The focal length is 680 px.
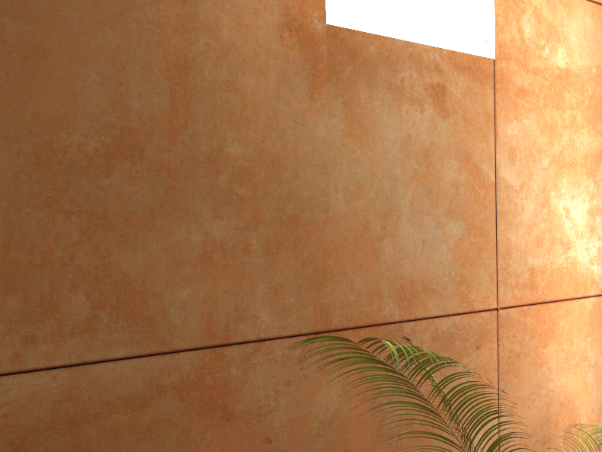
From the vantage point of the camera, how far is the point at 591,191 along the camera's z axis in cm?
218

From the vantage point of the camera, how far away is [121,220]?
4.26ft

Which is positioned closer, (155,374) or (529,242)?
(155,374)

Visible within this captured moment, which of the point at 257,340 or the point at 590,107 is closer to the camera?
the point at 257,340

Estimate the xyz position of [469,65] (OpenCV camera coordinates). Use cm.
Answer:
(47, -44, 185)

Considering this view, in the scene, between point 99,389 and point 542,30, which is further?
point 542,30

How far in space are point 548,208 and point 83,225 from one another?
1.40 meters

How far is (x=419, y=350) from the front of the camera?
109 cm

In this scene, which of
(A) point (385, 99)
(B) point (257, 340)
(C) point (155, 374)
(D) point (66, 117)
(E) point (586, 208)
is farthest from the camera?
(E) point (586, 208)

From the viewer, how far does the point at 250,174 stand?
57.4 inches

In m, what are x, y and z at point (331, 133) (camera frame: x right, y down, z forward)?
(0.07, -0.22, 1.58)

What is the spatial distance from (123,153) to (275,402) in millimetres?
623

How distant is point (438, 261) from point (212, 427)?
74 cm

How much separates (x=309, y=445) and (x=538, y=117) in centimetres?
119

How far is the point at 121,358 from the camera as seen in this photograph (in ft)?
4.24

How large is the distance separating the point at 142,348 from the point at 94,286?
15cm

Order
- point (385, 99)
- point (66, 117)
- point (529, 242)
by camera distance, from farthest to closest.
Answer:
point (529, 242) → point (385, 99) → point (66, 117)

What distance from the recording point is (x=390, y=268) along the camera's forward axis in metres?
1.68

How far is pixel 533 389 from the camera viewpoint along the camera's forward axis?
6.56ft

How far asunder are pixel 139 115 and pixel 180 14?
227 millimetres

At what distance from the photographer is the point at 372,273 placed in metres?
1.65

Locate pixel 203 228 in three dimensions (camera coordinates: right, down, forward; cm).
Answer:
(-20, 0, 139)

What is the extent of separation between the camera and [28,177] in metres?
1.21
